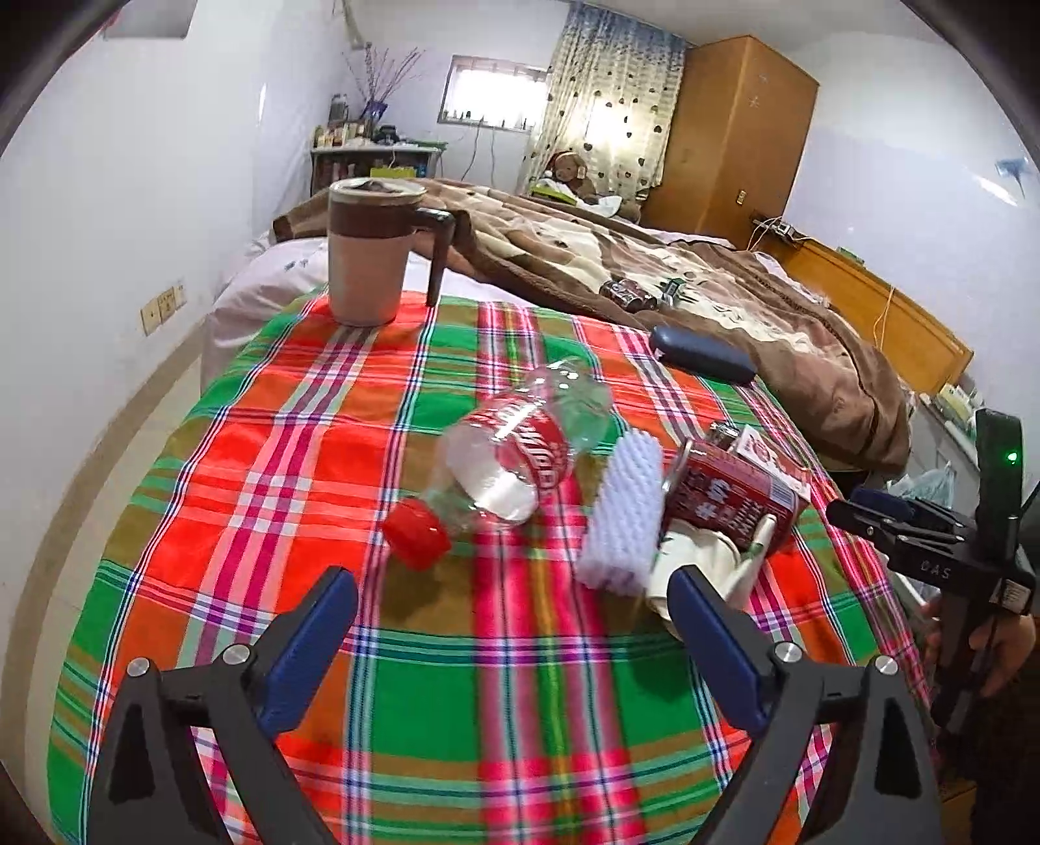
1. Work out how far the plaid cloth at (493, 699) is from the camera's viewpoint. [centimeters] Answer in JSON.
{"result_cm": 14.3}
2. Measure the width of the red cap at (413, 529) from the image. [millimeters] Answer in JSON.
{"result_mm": 28}
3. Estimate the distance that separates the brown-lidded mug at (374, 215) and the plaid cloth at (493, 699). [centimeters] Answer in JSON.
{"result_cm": 34.2}
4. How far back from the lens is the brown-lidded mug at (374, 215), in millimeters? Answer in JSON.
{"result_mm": 271}
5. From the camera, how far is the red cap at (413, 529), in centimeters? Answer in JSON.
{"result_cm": 15.9}
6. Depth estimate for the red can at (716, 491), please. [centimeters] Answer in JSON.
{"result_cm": 20.9}
